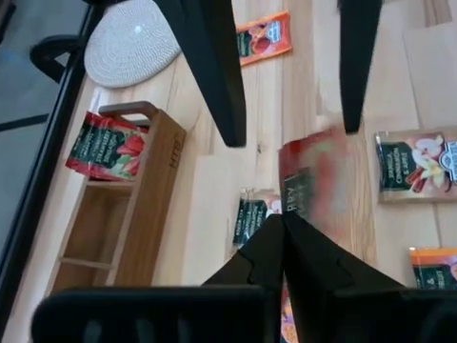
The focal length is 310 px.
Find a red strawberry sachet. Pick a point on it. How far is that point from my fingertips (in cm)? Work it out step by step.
Where the fingertips would meet: at (285, 229), depth ≈ 11.0 cm
Red strawberry sachet: at (109, 144), depth ≈ 31.5 cm
Ahead = object depth - fingertip depth = 31.5 - 11.0 = 20.5 cm
Right of the fingertips ≈ -16.1 cm
Down from the fingertips ≈ -5.1 cm
Total distance = sqrt(ahead^2 + right^2 + down^2) = sqrt(20.5^2 + (-16.1)^2 + (-5.1)^2) = 26.6 cm
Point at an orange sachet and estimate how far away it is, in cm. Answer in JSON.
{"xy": [264, 34], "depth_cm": 37.1}
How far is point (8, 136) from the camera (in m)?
2.045
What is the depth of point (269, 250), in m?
0.076
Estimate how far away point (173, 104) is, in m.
0.385
